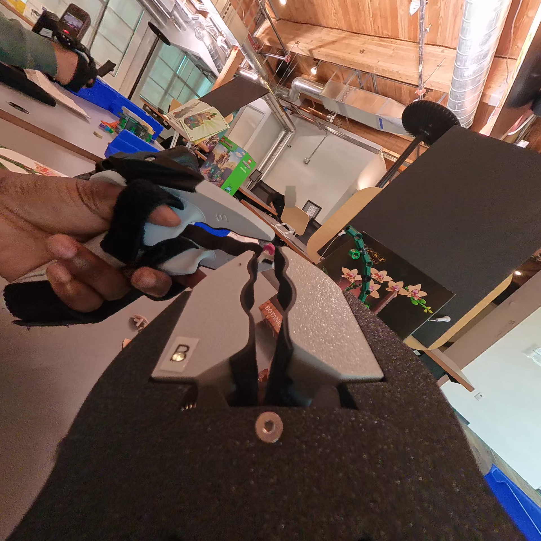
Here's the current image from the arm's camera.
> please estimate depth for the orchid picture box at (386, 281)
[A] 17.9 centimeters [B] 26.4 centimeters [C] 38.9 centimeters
[C]
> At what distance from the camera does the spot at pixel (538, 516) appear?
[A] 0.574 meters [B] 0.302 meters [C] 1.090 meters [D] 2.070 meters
[B]
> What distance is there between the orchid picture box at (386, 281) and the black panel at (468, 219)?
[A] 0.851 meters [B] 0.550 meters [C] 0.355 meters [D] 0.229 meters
[D]
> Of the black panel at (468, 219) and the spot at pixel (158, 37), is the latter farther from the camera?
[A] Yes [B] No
[A]
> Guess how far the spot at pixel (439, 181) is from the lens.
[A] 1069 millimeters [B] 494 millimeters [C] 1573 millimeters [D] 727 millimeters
[B]
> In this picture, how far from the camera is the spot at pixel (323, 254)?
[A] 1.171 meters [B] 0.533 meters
[B]
